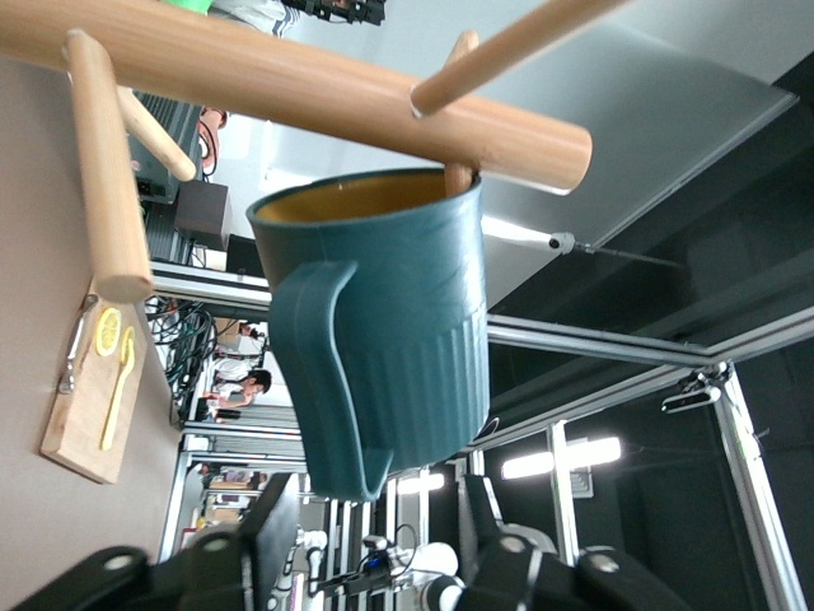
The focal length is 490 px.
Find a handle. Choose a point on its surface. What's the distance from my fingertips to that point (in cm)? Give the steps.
Where the fingertips would meet: pixel (380, 497), depth: about 16.4 cm
Handle: pixel (313, 371), depth: about 12.7 cm
Ahead = object depth - fingertip depth = 12.7 - 16.4 = -3.7 cm
Right of the fingertips: about -1.5 cm
Down from the fingertips: about -4.7 cm
Distance = sqrt(ahead^2 + right^2 + down^2) = sqrt((-3.7)^2 + (-1.5)^2 + (-4.7)^2) = 6.2 cm
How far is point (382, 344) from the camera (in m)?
0.149
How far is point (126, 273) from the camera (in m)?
0.096
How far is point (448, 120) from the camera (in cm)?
15.2
